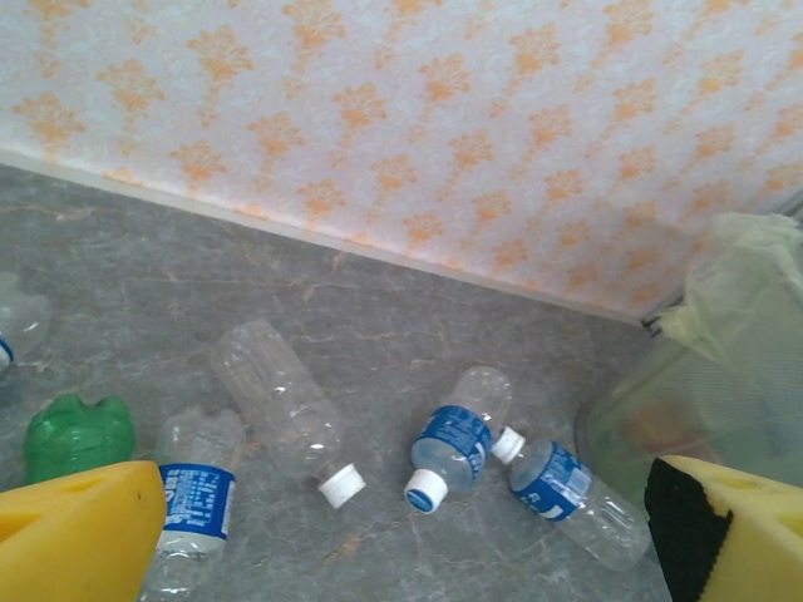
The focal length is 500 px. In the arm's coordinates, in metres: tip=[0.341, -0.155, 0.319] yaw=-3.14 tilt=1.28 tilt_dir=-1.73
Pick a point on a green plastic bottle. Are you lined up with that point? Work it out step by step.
Green plastic bottle: at (75, 433)
Going straight down, the gripper lands: below the picture
Gap right in the picture ≈ -0.098 m
Gap up in the picture ≈ 0.116 m
Picture right, in the arm's axes = (cos(yaw), sin(yaw)) = (cos(-3.14), sin(-3.14)) = (-1.000, -0.002)
Picture up, in the arm's axes = (-sin(yaw), cos(yaw)) = (0.002, -1.000)
Move = gap right * picture right + gap up * picture up = -0.098 * (-1.000, -0.002) + 0.116 * (0.002, -1.000) = (0.098, -0.116) m
Target = tip + move = (0.341, -0.155) + (0.098, -0.116) = (0.439, -0.271) m
Length of the move = sqrt(0.098^2 + (-0.116)^2) = 0.152 m
Lined up (within 0.02 m)? 0.152 >= 0.02, so no
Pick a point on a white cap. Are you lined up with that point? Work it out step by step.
White cap: at (341, 485)
Going straight down, the gripper lands: below the picture
Gap right in the picture ≈ 0.083 m
Gap up in the picture ≈ 0.124 m
Picture right, in the arm's axes = (cos(yaw), sin(yaw)) = (cos(-3.14), sin(-3.14)) = (-1.000, -0.002)
Picture up, in the arm's axes = (-sin(yaw), cos(yaw)) = (0.002, -1.000)
Move = gap right * picture right + gap up * picture up = 0.083 * (-1.000, -0.002) + 0.124 * (0.002, -1.000) = (-0.083, -0.124) m
Target = tip + move = (0.341, -0.155) + (-0.083, -0.124) = (0.258, -0.279) m
Length of the move = sqrt((-0.083)^2 + (-0.124)^2) = 0.149 m
Lined up (within 0.02 m)? 0.149 >= 0.02, so no
